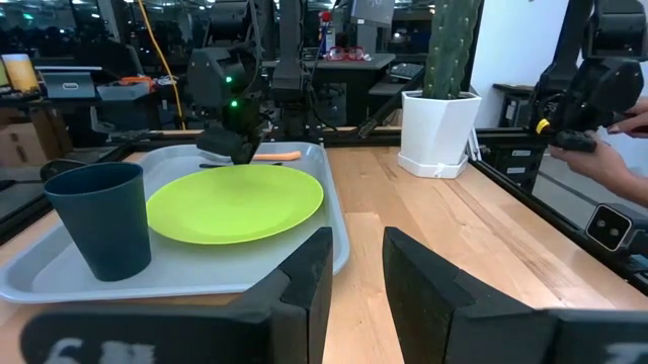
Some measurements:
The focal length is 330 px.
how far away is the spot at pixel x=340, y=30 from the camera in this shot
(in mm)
1286 mm
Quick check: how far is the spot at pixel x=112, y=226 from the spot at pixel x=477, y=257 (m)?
0.383 m
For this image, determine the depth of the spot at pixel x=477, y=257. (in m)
0.373 m
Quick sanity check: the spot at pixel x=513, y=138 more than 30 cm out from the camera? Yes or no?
yes
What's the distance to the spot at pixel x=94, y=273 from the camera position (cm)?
33.2 cm
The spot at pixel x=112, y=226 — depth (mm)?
308 mm
